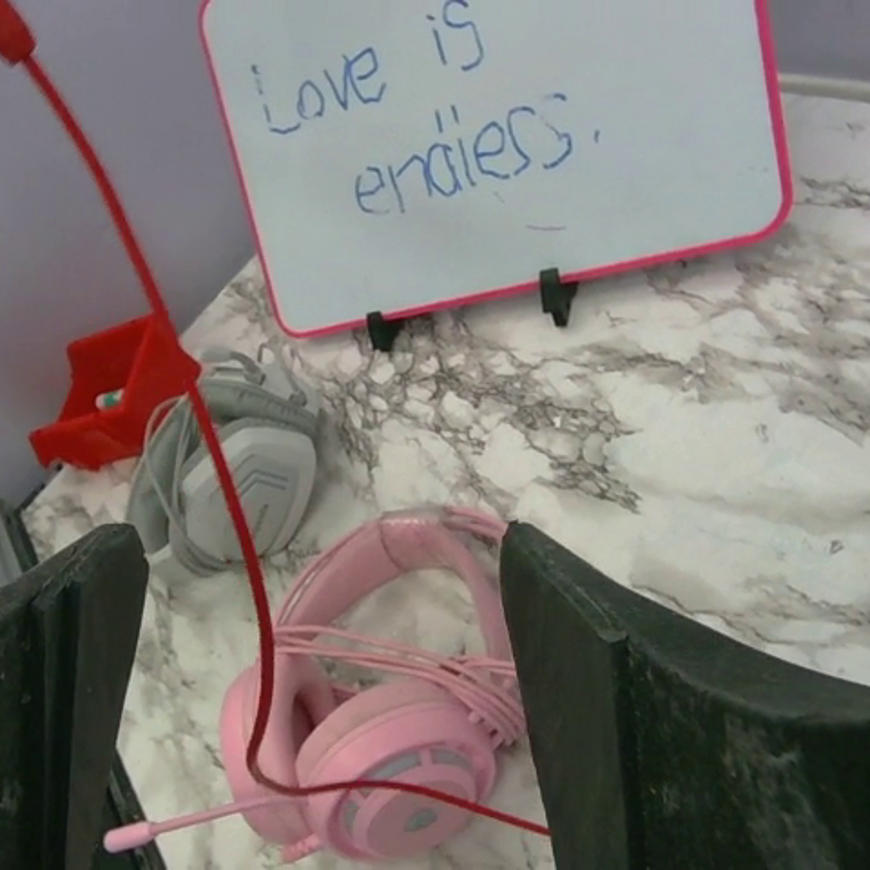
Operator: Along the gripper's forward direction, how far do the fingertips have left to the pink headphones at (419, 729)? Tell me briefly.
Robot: The approach-axis offset between the TCP and the pink headphones at (419, 729) is 5.4 cm.
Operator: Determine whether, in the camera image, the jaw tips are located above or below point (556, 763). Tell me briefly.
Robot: The jaw tips appear above point (556, 763) in the camera image.
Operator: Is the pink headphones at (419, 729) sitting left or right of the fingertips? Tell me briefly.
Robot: Relative to the gripper, the pink headphones at (419, 729) is on the right.
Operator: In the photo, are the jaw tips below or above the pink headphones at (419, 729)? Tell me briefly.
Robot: In the photo, the jaw tips are above the pink headphones at (419, 729).
